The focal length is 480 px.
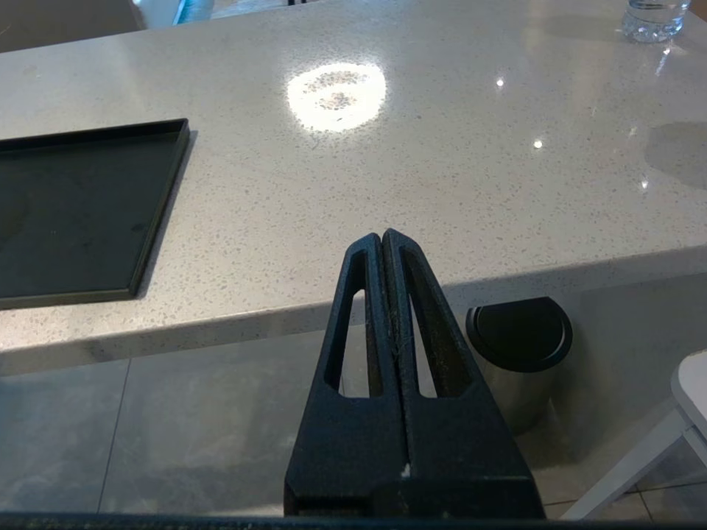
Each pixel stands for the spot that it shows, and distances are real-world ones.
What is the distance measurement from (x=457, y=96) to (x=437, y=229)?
20.6 centimetres

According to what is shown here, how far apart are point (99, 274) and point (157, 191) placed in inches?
4.15

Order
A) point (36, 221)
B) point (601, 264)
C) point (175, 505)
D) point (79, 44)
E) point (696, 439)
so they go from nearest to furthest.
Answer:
point (601, 264)
point (696, 439)
point (36, 221)
point (79, 44)
point (175, 505)

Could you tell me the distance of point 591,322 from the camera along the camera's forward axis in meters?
0.871

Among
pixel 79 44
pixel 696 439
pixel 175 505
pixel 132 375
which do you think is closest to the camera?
pixel 696 439

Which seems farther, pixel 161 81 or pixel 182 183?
pixel 161 81

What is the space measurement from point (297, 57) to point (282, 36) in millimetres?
76

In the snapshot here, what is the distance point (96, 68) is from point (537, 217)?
2.102 feet

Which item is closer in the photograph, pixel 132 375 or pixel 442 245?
pixel 442 245

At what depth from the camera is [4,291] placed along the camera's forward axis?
15.71 inches

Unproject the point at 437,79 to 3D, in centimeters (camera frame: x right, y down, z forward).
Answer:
(9.8, -21.7, 55.4)

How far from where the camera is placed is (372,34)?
64.6 cm

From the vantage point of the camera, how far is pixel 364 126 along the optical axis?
0.508 m

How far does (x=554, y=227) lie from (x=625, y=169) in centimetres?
10.3

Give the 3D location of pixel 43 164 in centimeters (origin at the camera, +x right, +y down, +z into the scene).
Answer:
(-34.4, -11.2, 51.5)

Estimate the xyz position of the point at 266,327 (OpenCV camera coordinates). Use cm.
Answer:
(-6.9, 5.0, 37.3)

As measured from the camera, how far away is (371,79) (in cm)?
56.9

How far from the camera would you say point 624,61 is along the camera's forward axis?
54.1 centimetres

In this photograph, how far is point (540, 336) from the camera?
898 millimetres

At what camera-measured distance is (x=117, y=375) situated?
4.111 ft

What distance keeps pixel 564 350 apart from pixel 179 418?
0.903 metres

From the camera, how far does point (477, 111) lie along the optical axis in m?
0.506

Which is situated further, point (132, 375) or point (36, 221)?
point (132, 375)
